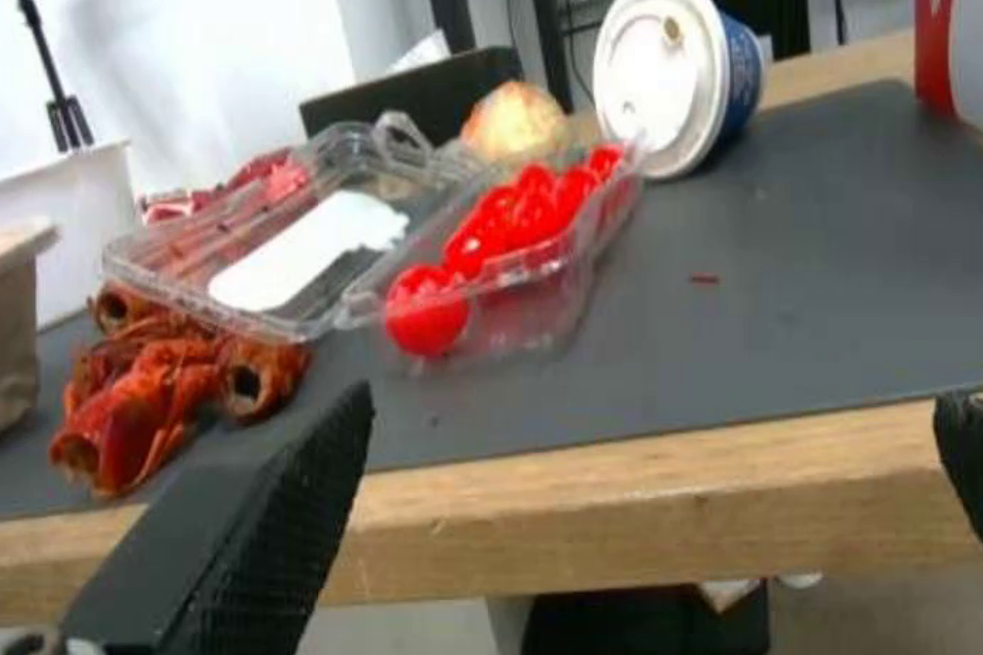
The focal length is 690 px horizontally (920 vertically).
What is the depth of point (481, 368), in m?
0.275
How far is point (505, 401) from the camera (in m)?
0.249
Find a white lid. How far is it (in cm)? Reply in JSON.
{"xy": [662, 78], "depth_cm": 41.2}
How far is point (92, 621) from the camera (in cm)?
7.1
